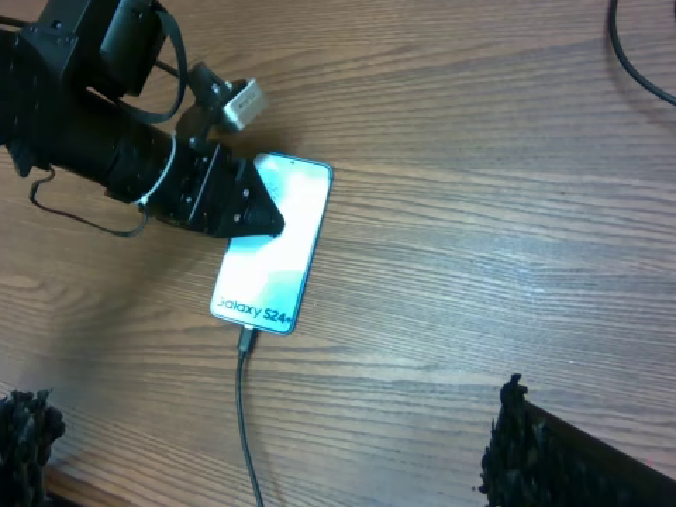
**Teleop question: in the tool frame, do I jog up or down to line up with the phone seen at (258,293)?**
Down.

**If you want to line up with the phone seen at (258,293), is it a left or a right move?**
Left.

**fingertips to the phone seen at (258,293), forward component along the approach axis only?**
29.0 cm.

